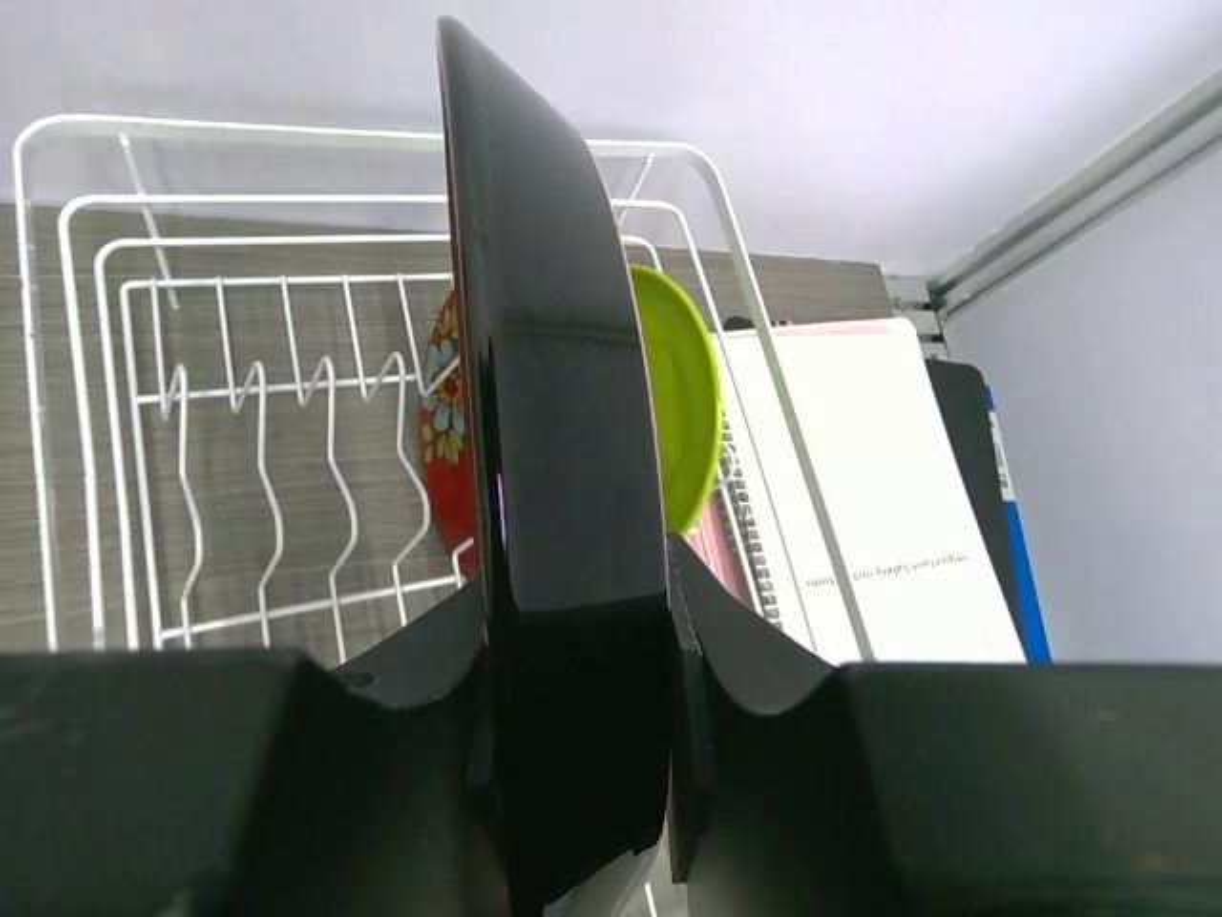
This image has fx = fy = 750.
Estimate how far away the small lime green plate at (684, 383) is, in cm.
33.2
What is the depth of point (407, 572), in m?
0.38
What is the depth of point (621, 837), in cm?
9.2
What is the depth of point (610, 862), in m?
0.09
